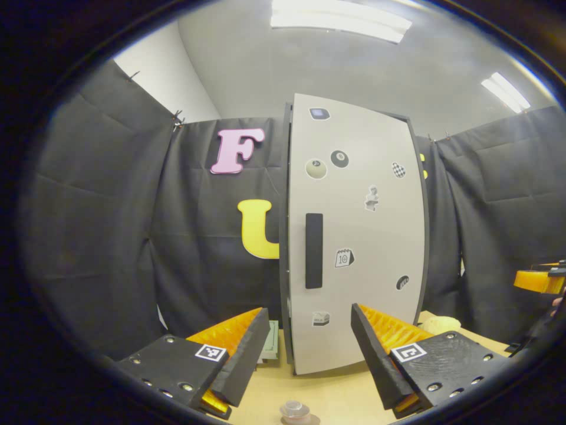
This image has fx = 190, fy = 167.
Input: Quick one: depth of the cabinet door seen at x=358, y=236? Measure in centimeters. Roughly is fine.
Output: ~40 cm
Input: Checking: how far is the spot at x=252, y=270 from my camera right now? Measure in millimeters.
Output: ~858 mm
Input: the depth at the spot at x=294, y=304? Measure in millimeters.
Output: ~383 mm
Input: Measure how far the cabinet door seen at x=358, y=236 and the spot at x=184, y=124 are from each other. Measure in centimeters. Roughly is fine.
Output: ~138 cm
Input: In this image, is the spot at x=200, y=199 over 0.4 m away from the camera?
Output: yes
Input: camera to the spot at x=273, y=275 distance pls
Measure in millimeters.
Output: ~849 mm
